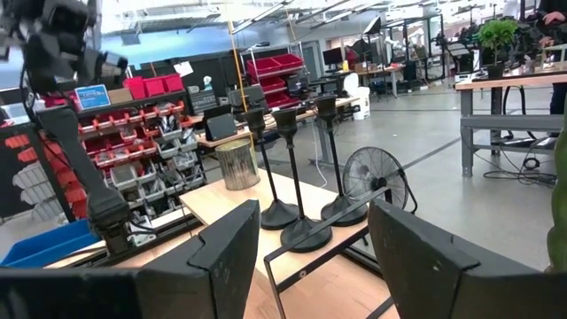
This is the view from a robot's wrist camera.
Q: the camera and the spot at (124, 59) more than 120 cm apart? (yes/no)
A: no
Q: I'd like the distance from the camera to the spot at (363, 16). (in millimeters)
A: around 5279 mm
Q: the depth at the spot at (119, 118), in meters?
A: around 2.130 m
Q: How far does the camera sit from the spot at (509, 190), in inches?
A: around 86.7 in
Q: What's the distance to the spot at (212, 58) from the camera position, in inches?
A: around 189.0 in
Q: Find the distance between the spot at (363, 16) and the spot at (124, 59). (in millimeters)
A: around 5670 mm
